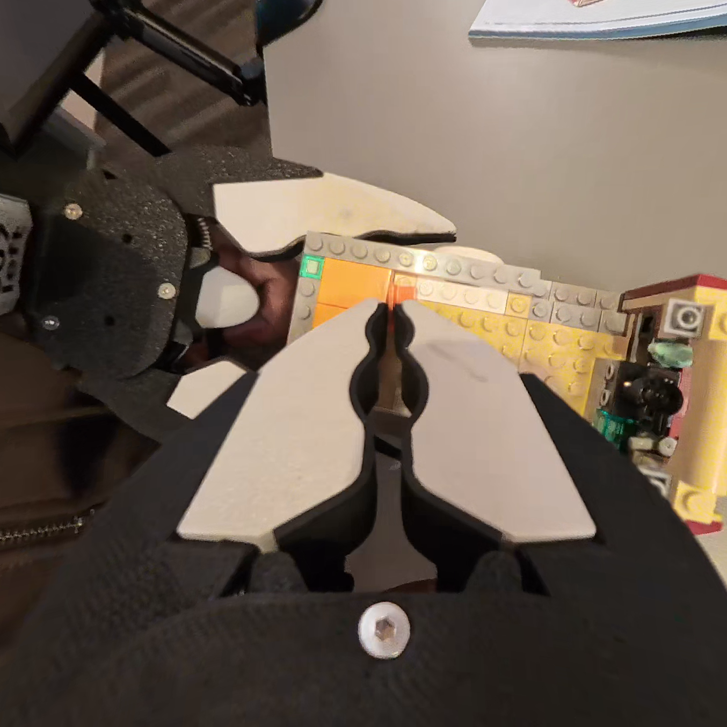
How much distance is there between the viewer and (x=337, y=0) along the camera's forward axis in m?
0.33

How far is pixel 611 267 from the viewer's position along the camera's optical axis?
0.19 m

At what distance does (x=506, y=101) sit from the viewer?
0.783 feet

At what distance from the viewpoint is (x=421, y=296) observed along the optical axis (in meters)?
0.14

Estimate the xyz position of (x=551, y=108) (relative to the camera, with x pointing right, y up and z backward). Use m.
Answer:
(0.106, 0.144, -0.224)

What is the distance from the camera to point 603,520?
65 millimetres

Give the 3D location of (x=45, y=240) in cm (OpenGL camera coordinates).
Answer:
(-11.2, 4.5, -16.0)

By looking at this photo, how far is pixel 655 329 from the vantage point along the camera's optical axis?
114mm

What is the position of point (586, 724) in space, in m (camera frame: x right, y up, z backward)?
(0.022, -0.035, -0.044)

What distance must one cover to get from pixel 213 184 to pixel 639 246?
0.18 metres

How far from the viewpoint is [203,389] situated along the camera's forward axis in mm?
167

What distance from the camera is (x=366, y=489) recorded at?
2.95 inches

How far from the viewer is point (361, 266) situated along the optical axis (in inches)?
5.77
